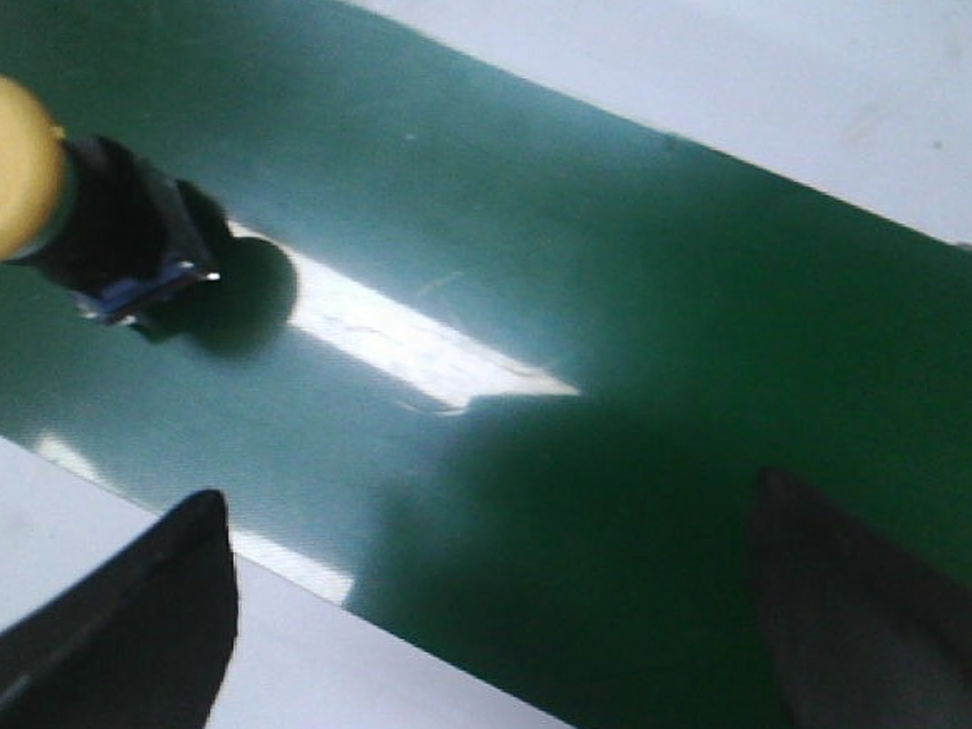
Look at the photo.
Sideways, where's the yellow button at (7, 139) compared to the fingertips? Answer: Left 70 mm.
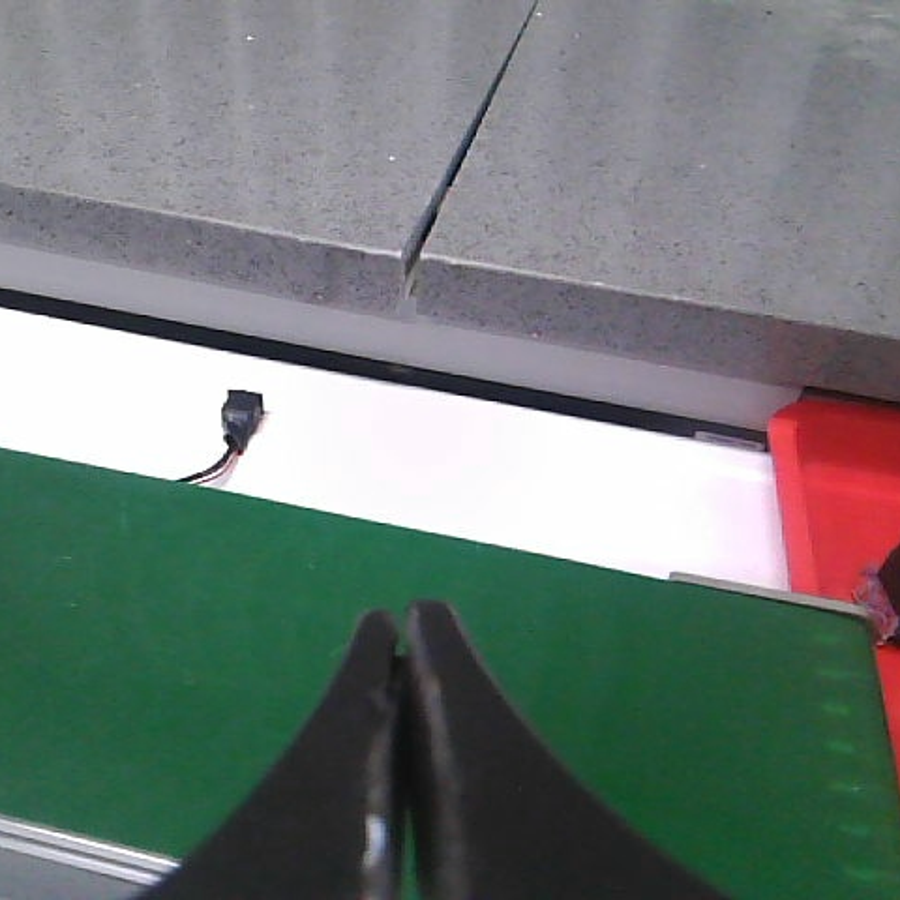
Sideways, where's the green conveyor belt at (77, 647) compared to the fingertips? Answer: Left 117 mm.
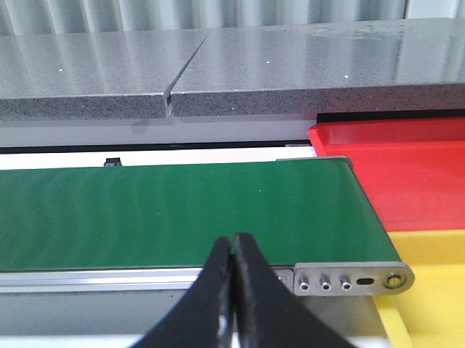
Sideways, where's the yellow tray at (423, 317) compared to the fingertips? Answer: Right 150 mm.
